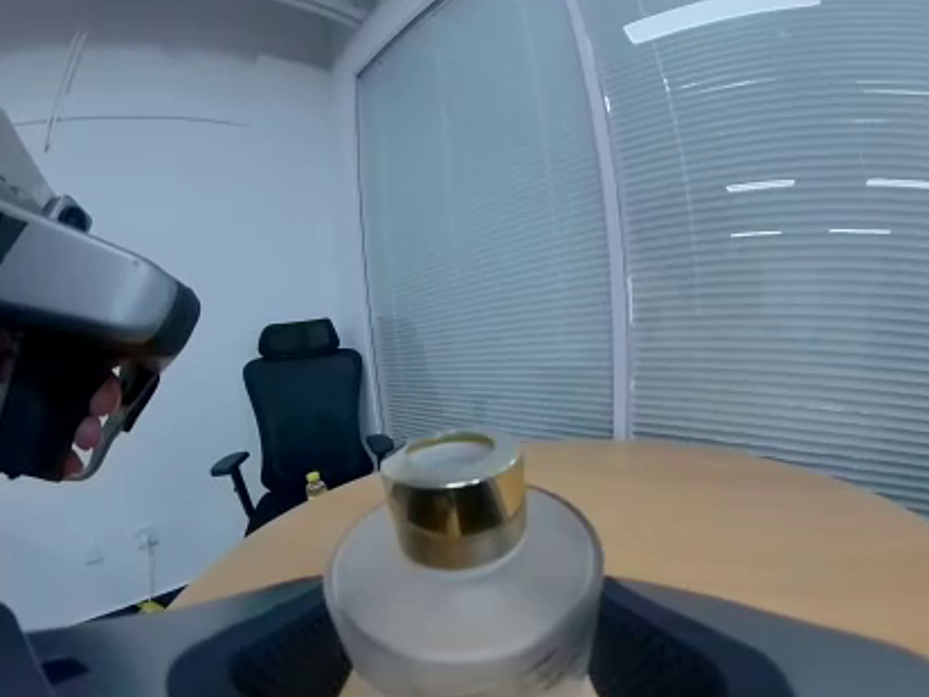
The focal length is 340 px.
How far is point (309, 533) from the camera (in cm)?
42.5
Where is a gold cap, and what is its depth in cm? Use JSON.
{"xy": [457, 484], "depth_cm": 6.7}
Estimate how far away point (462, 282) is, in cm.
105.8
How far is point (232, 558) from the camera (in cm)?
35.6
